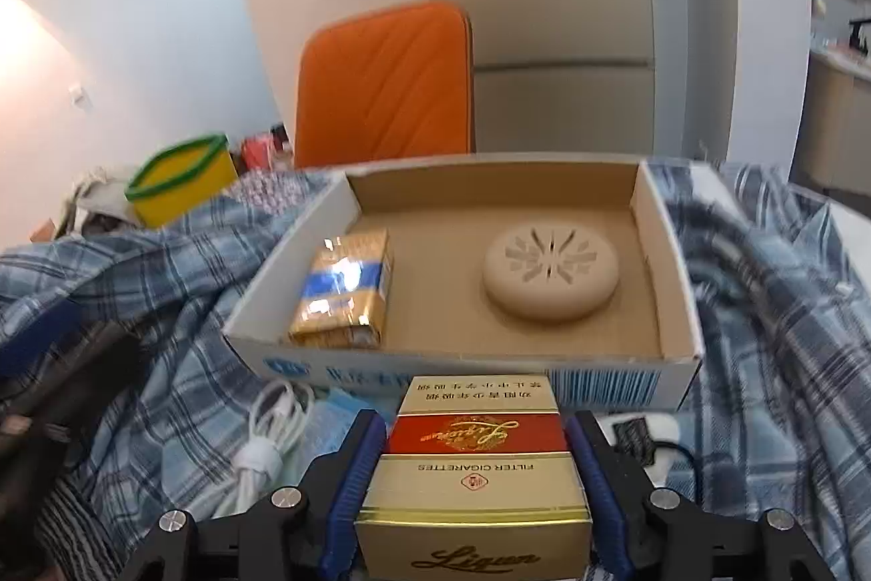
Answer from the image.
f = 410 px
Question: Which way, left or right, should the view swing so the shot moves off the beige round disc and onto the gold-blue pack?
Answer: left

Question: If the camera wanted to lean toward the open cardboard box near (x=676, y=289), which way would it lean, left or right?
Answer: right

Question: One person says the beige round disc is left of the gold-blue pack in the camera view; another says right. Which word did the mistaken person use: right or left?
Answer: left

